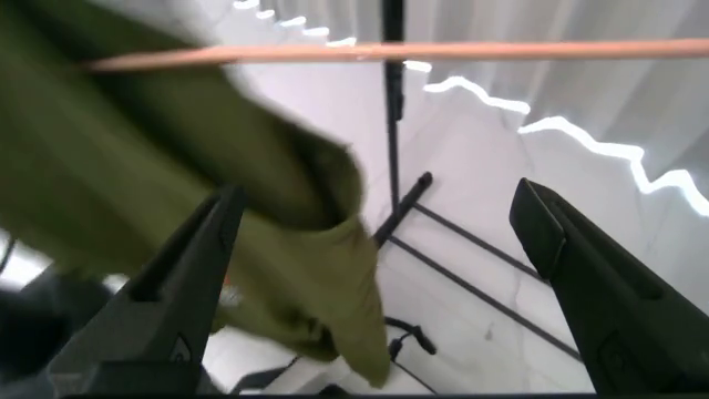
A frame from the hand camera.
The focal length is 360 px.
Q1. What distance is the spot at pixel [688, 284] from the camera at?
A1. 0.982 meters.

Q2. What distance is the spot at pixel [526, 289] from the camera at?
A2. 1.023 meters.

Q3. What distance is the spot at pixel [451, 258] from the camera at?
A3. 1.097 meters.

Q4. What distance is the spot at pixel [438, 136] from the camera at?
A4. 1.353 meters.

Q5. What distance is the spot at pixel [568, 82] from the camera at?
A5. 1.146 meters.

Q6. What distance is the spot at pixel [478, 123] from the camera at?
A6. 1.360 meters.

